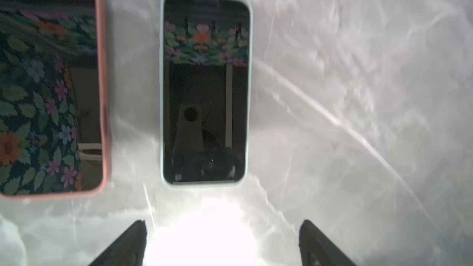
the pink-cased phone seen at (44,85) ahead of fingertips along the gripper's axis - 7.1 centimetres
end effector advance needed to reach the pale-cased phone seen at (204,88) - 9.1 centimetres
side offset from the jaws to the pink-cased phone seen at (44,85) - left: 13.1 centimetres
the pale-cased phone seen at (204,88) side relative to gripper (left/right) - left
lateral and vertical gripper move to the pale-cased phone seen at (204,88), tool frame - left: 1.5 centimetres, then up: 4.8 centimetres
